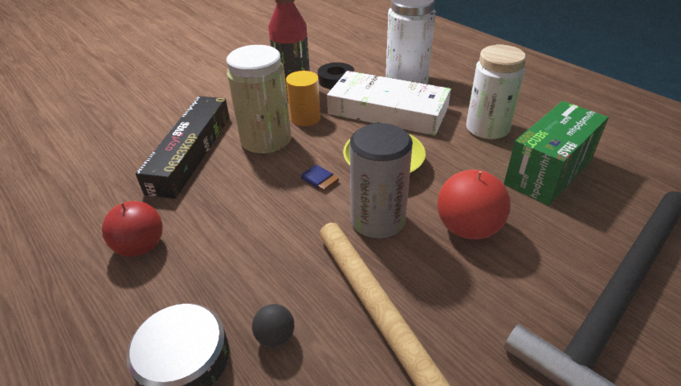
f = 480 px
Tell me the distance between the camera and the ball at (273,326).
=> Estimated at 43.1 cm.
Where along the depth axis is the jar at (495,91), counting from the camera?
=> The camera is 64.5 cm from the jar at (495,91).
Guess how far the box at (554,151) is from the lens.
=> It's 56.0 cm away.
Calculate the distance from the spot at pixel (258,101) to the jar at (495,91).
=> It's about 31.9 cm.
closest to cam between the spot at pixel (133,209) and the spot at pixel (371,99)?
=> Closer: the spot at pixel (133,209)
